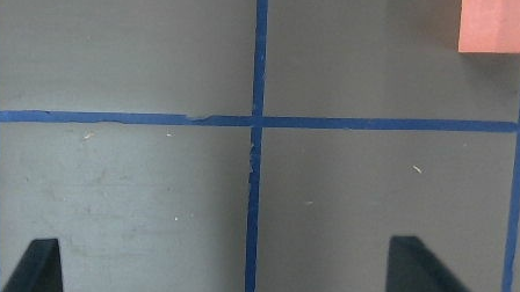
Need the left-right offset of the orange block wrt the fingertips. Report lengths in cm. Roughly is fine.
23 cm to the right.
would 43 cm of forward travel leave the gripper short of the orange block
No.
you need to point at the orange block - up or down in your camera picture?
Up.
